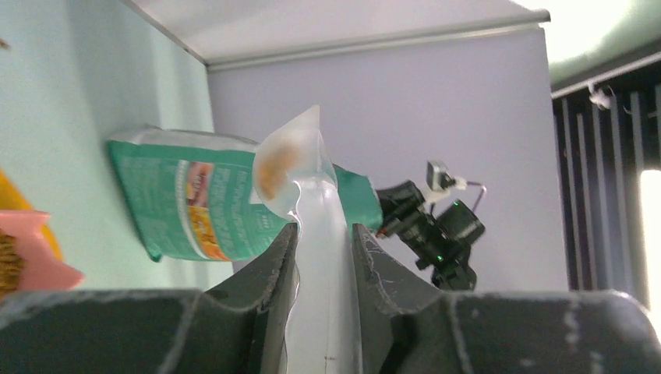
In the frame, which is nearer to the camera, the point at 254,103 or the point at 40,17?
the point at 40,17

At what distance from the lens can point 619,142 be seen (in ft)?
7.100

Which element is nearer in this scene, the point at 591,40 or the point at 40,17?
the point at 40,17

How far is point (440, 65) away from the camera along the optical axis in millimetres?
940

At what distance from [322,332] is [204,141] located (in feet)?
1.496

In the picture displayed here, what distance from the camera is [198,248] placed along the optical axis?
512 mm

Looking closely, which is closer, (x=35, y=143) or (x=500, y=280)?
(x=35, y=143)

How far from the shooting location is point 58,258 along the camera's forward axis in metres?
0.322

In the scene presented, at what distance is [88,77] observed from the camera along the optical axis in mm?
457

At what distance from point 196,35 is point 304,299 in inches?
31.99

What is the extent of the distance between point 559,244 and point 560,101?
78.48 inches

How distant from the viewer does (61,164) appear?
397mm

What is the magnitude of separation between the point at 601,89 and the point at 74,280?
281.0 cm

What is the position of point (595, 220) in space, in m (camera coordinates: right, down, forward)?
(1.774, 0.224, 2.243)

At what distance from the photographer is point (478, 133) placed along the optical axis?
0.946 meters

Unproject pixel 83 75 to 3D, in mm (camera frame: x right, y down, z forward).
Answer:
(-338, -152, 448)

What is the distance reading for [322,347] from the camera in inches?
4.14
